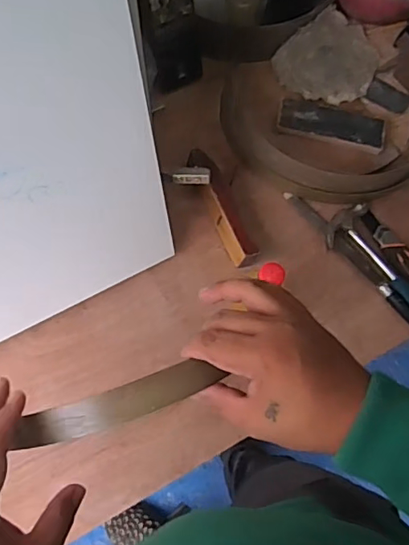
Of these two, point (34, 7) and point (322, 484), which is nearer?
point (34, 7)

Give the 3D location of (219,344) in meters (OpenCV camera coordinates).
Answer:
(0.009, 0.048, 0.350)

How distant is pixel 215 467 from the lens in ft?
4.181

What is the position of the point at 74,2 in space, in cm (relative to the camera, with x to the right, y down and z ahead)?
(-12.6, -25.9, 49.0)

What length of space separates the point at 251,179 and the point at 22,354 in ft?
1.463

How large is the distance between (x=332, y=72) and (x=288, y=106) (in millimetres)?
112

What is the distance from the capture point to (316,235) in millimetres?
846

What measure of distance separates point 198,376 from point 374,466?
0.127m

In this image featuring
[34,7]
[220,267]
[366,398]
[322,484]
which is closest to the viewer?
[366,398]

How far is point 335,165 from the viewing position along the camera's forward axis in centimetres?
88.2

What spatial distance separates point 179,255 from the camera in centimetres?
80.9

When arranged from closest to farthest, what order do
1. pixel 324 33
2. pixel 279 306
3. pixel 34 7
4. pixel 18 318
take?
1. pixel 279 306
2. pixel 34 7
3. pixel 18 318
4. pixel 324 33

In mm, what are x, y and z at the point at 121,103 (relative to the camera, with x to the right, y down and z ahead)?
(-93, -187, 571)

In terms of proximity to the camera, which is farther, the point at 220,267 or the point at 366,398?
the point at 220,267

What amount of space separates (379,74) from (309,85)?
5.64 inches

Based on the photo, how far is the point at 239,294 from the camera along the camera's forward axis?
1.278ft

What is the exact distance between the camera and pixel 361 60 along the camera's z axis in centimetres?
96.4

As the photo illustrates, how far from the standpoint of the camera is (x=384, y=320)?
81.0 cm

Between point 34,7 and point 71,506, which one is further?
point 34,7

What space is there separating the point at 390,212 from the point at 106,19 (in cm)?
56.8

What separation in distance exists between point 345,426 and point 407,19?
34.04 inches

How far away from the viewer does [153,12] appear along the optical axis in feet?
2.662

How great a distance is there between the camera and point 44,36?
50.8 centimetres
